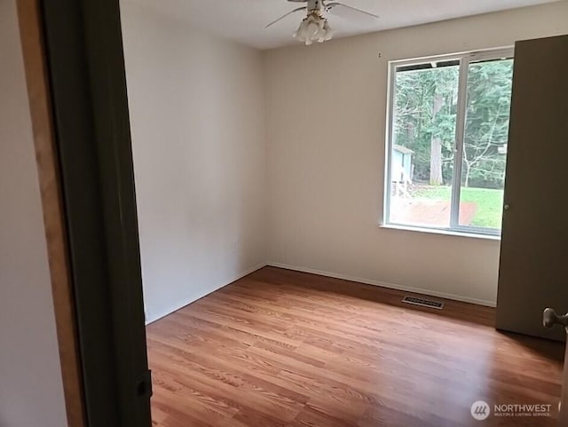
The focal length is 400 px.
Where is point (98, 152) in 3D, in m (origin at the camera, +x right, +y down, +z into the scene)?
(-0.27, -0.09, 0.59)

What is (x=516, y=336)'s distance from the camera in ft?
9.70

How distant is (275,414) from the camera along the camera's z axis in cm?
213

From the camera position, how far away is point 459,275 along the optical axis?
3.62 m

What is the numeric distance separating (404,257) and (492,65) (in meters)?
1.86

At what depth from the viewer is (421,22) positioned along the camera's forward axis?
3.42 metres

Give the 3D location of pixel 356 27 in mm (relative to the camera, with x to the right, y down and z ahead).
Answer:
(643, -1649, 3525)

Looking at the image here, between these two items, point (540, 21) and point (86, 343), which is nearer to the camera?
point (86, 343)

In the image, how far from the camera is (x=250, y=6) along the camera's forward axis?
9.55 feet

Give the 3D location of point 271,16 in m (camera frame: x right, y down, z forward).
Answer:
(-0.10, -1.56, 3.15)

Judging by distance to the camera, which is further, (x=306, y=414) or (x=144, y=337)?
(x=306, y=414)

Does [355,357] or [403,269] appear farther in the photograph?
[403,269]

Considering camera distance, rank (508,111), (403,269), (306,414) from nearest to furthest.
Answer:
(306,414)
(508,111)
(403,269)

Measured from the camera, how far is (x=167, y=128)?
3258mm

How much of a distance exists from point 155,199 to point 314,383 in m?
1.87

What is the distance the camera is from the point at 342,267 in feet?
14.0

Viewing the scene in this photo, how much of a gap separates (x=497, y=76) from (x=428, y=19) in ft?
2.48

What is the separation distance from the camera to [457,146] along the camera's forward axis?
3531 millimetres

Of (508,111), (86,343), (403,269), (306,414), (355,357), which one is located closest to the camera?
(86,343)

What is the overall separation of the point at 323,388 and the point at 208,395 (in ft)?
2.22

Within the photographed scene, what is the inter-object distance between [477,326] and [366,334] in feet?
2.96

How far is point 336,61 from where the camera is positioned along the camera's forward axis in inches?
155

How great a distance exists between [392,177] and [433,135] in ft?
1.77
